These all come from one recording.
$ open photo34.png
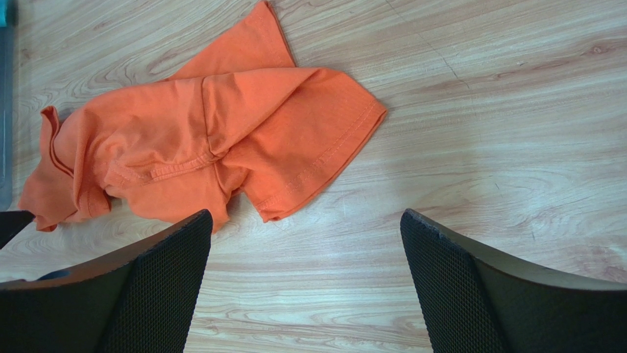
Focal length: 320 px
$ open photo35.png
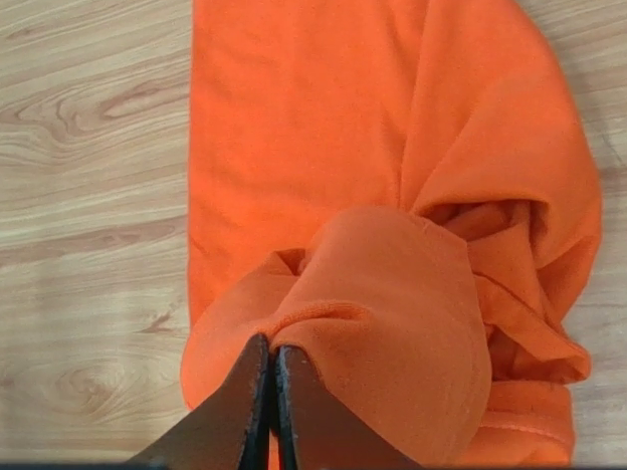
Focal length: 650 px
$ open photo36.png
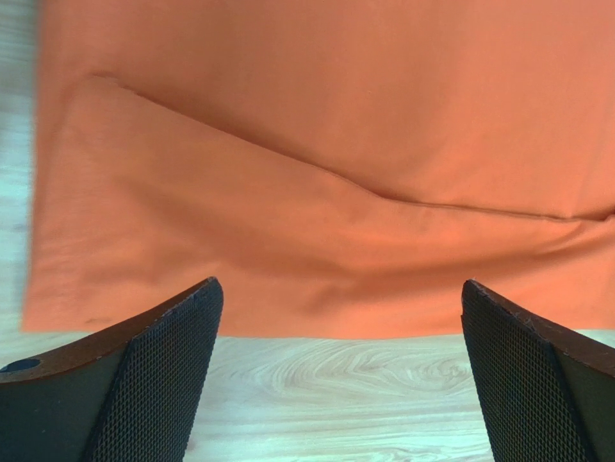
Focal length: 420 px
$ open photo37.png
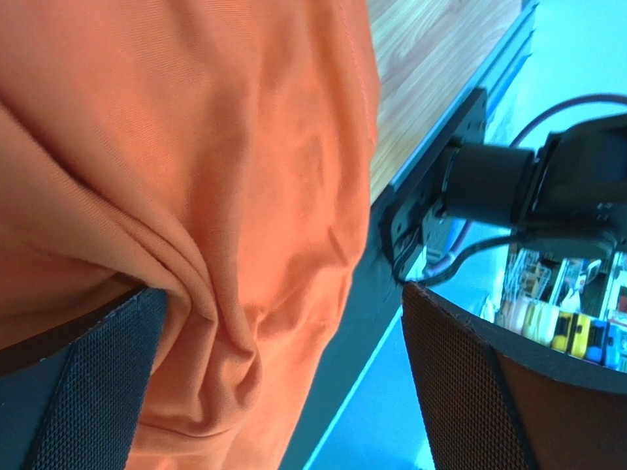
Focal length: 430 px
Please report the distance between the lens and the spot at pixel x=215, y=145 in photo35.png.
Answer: 0.415 meters
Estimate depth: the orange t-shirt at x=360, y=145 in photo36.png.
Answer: 0.219 meters
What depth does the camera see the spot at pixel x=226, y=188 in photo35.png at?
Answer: 0.406 meters
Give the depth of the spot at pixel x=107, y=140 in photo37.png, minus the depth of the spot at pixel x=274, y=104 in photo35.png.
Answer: -0.288 meters
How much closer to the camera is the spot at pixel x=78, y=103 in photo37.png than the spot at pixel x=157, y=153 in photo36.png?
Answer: 0.085 meters
